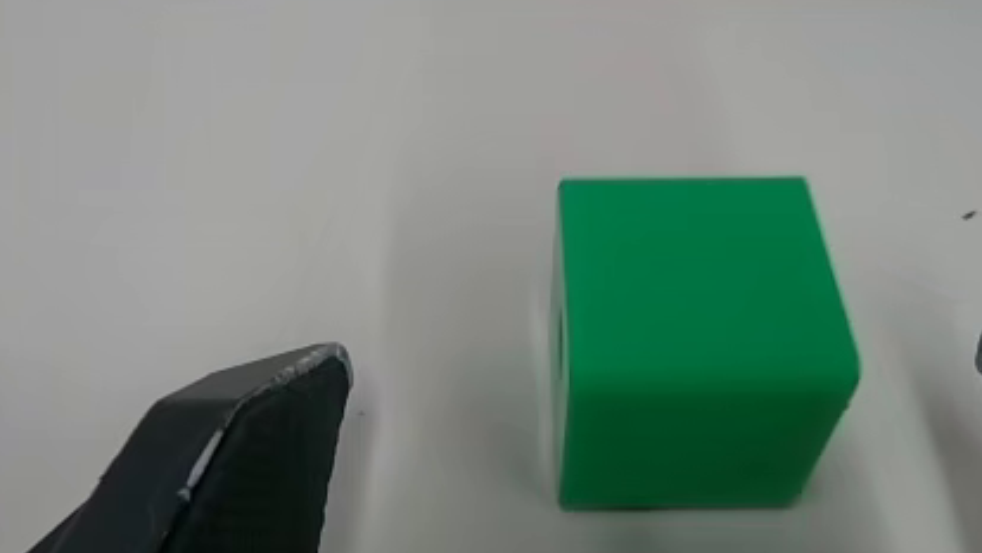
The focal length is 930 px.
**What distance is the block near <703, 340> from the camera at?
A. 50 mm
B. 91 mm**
B

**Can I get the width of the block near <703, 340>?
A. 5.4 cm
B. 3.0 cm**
B

